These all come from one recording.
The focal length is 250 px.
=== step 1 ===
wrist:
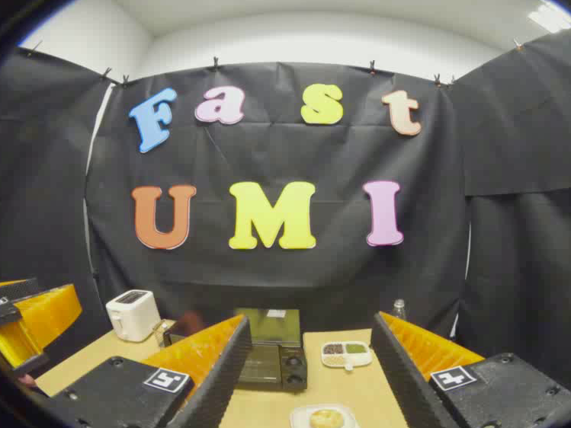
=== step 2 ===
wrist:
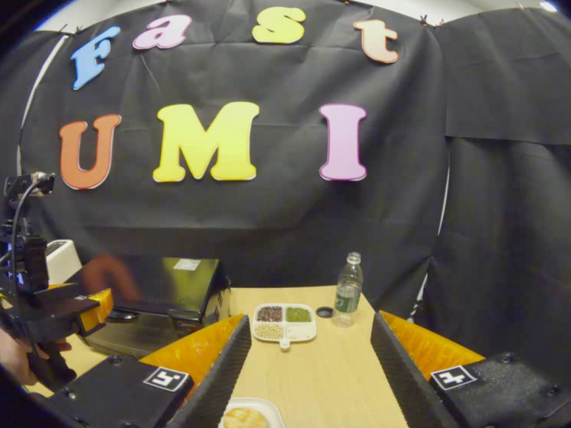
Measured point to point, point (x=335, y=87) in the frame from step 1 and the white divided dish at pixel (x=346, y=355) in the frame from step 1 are one hundred twenty-nine centimetres apart.
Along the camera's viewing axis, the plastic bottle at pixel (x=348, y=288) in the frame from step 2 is fifty centimetres out.
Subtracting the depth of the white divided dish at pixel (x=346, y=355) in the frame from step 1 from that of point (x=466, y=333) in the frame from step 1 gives fourteen centimetres.
